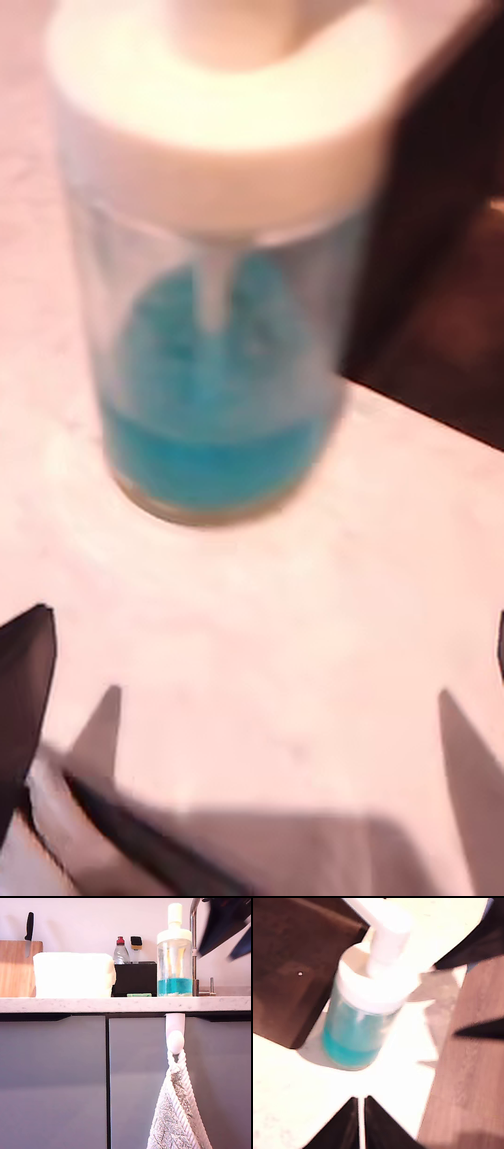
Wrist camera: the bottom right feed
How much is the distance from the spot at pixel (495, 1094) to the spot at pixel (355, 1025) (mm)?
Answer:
That's roughly 1203 mm.
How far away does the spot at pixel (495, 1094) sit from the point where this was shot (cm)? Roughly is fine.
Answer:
It's about 139 cm away.
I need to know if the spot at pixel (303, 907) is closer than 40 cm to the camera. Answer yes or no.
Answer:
no
